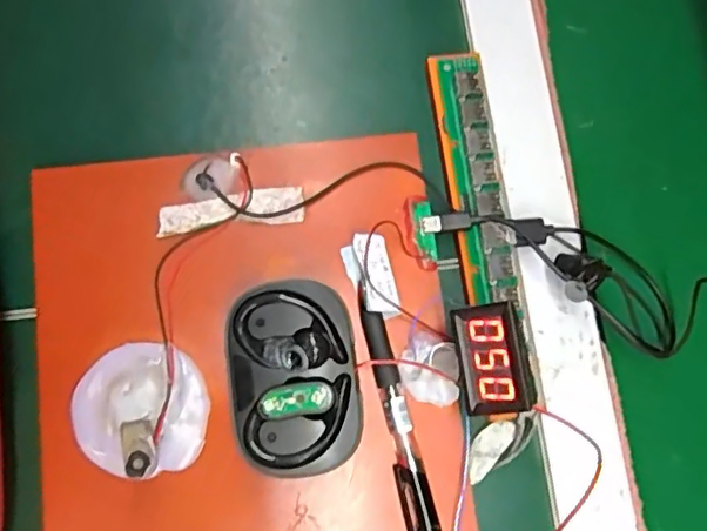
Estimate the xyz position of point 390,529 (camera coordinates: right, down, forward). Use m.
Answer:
(0.018, 0.126, 0.323)

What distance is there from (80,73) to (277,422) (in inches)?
9.38

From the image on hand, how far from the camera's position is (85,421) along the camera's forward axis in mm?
322

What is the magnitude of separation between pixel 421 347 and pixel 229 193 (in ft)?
0.413

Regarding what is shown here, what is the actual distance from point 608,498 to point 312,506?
0.493ft

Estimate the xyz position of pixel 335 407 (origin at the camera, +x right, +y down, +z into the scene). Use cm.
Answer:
(-0.8, 6.5, 30.9)

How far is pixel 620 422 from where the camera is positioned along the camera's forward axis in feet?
1.157

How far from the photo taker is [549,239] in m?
0.363

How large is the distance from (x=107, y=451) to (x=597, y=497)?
0.794 ft

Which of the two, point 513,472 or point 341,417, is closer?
point 341,417

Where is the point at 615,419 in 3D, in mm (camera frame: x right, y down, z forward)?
(137, 80, 352)

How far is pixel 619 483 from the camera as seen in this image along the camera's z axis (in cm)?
34.6

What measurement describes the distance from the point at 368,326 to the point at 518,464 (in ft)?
0.356

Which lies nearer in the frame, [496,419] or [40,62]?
[496,419]

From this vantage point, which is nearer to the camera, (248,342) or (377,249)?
(248,342)

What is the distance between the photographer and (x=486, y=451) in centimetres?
33.9

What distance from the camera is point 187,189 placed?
34.9 cm

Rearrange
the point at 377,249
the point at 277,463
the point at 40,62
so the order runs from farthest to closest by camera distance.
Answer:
the point at 40,62 > the point at 377,249 > the point at 277,463

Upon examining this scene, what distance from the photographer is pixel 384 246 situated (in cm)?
34.6

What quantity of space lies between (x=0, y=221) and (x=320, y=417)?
0.205 meters

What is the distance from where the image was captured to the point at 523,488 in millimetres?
348

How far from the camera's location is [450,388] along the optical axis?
333 millimetres

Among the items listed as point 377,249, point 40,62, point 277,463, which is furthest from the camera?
point 40,62
